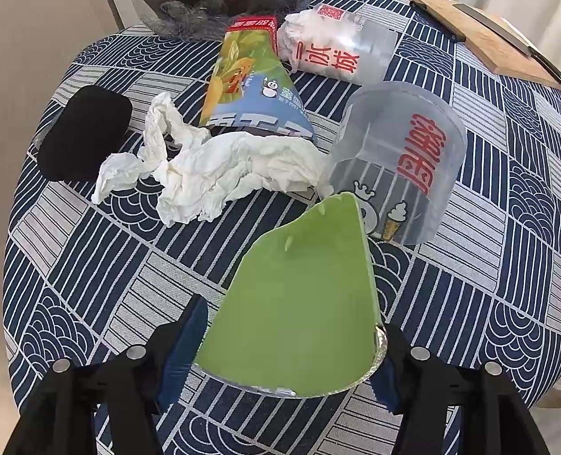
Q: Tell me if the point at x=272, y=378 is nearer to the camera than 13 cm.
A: yes
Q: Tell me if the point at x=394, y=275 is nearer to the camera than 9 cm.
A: no
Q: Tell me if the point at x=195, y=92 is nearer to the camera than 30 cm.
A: yes
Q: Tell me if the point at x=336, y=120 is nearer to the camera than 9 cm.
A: no
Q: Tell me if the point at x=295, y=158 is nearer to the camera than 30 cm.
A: yes
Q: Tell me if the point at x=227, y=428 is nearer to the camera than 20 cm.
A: yes
